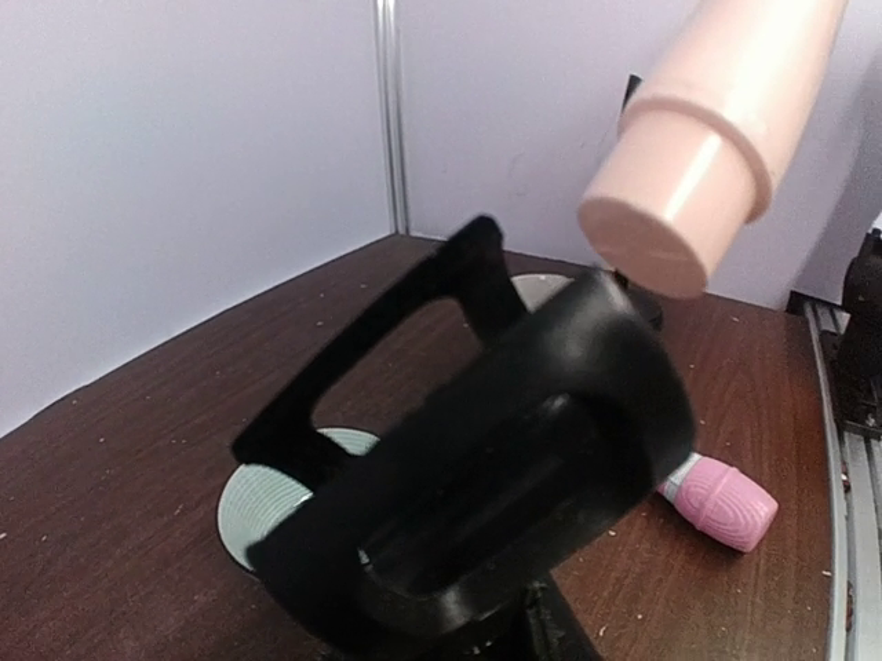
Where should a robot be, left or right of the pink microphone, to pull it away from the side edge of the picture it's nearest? left
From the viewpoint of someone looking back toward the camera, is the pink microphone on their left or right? left
